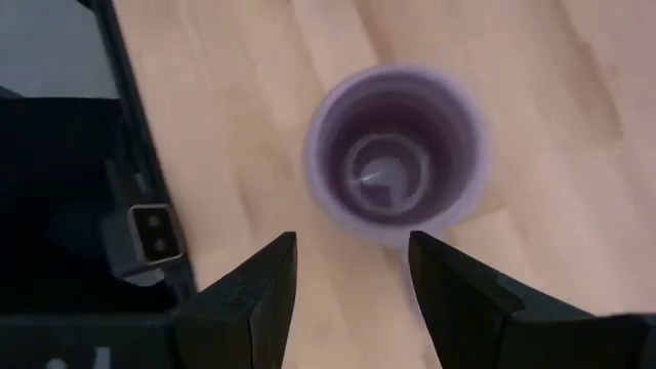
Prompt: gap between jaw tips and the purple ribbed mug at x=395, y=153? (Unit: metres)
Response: 0.14

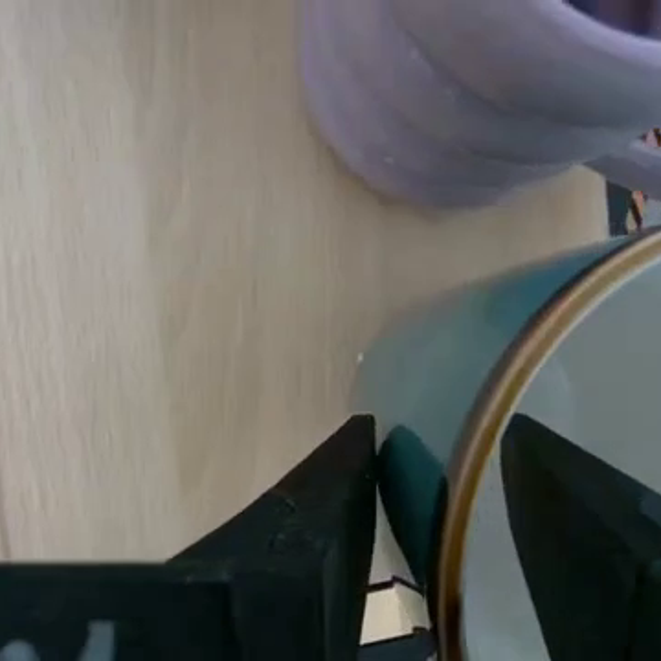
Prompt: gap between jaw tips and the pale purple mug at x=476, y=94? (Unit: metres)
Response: 0.06

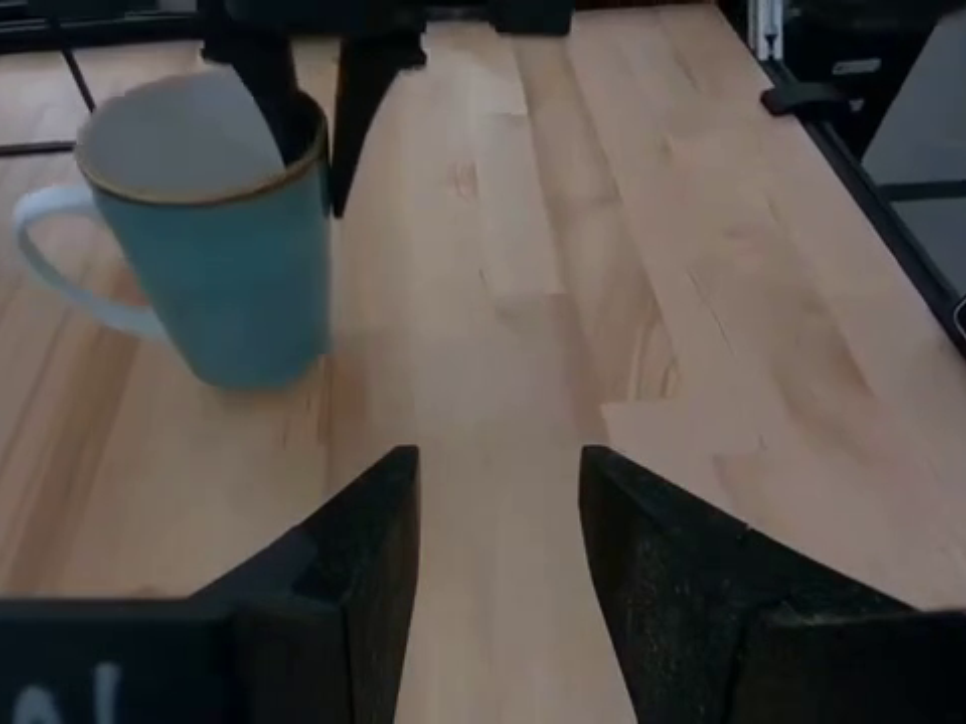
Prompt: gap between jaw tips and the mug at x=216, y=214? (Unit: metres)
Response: 0.17

